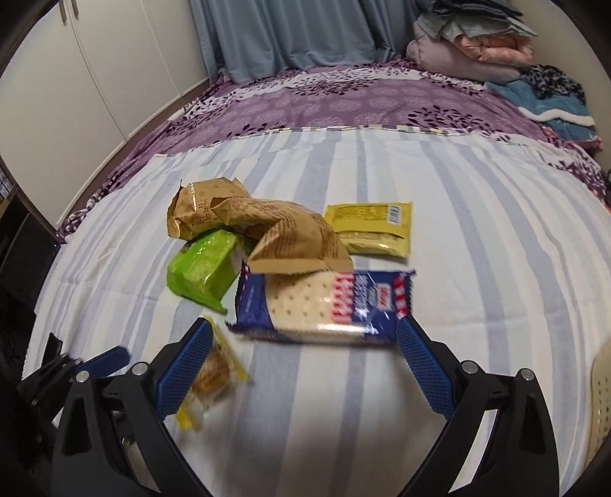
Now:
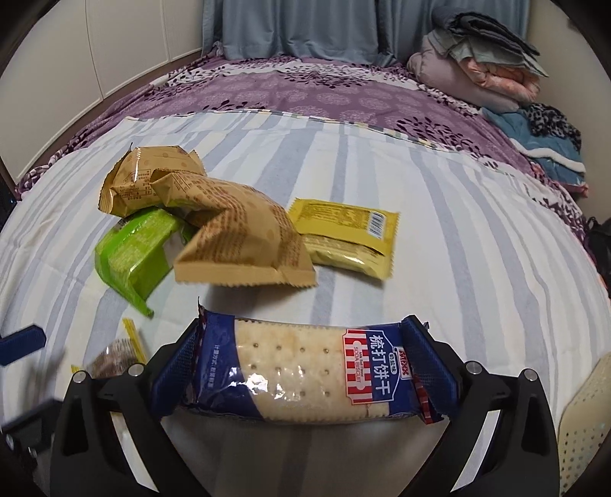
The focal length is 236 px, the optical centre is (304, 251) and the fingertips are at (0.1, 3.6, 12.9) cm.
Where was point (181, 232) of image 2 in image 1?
[242, 244]
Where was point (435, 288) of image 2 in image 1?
[450, 257]
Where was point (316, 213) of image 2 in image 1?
[345, 214]
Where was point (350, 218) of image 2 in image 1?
[373, 213]
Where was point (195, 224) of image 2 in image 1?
[252, 236]
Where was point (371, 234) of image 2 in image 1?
[391, 223]
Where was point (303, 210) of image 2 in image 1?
[335, 214]
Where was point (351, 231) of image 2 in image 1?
[375, 224]
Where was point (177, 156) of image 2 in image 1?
[225, 185]
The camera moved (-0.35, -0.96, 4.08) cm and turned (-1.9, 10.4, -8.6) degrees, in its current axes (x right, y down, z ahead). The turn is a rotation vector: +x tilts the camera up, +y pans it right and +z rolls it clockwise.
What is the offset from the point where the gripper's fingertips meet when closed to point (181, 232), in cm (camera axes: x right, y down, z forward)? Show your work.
In image 1: (242, 244)
Lens distortion: too large to triangulate
Depth by eye: about 13.8 cm
Right of the camera: about -8.1 cm
Down from the camera: about -1.3 cm
Offset = (right, down, depth) - fingertips = (-8.1, -1.3, 13.8) - (0.1, 3.6, 12.9) = (-8.2, -4.9, 0.9) cm
Between the fingers? no
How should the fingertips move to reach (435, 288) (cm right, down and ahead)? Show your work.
In image 1: (450, 257)
Lens distortion: too large to triangulate
Depth by eye: about 13.8 cm
Right of the camera: about 8.6 cm
Down from the camera: about 2.4 cm
Offset = (right, down, depth) - fingertips = (8.6, 2.4, 13.8) - (0.1, 3.6, 12.9) = (8.5, -1.2, 0.9) cm
Between the fingers? no
